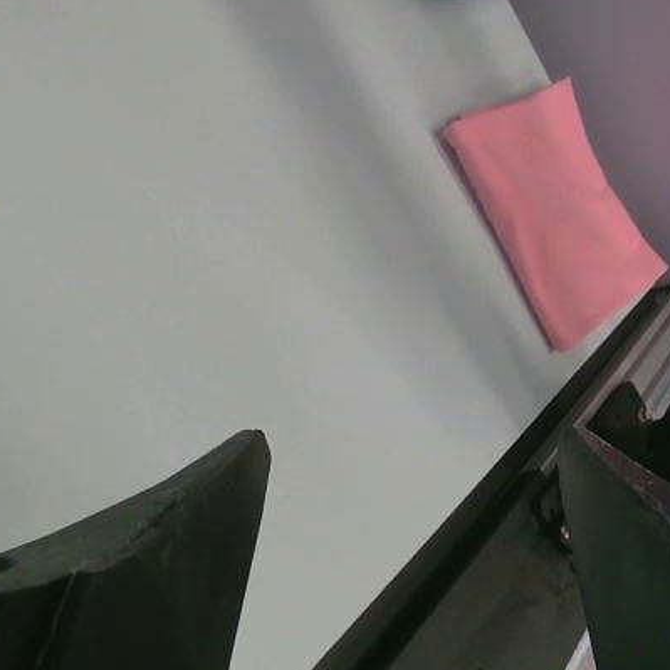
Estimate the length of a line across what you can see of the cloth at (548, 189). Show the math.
Real span ≈ 21.4 cm
Endpoints: (505, 104), (612, 312)
Span in pixels = sqrt((612 - 505)^2 + (312 - 104)^2) = 234 px
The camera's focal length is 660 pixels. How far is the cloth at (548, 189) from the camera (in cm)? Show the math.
Depth = focal length * real span / span in pixels = 660 * 21.4 / 234 = 60.4 cm
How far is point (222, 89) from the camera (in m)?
0.42
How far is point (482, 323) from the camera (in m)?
0.53
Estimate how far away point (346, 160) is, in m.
0.47
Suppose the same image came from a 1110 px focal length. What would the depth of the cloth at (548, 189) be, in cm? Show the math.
Depth = focal length * real span / span in pixels = 1110 * 21.4 / 234 = 101.5 cm
